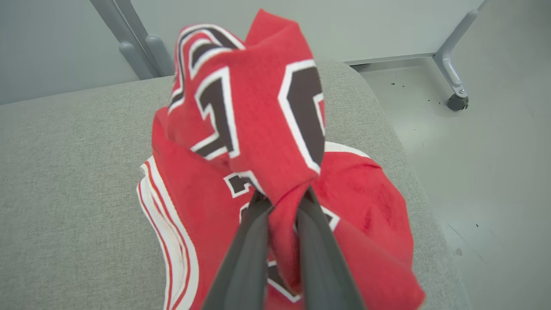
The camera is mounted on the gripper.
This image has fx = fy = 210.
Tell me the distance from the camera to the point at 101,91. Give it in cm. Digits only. 28.8
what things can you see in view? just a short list jersey, gripper fingers, grey tabletop, castor leg, floor
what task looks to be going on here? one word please folding
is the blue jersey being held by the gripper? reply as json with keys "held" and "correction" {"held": true, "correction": "the jersey is red, not blue"}
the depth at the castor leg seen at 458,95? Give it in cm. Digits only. 74.6
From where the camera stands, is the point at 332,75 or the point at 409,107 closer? point at 332,75
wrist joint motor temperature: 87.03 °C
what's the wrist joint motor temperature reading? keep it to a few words 87.03 °c
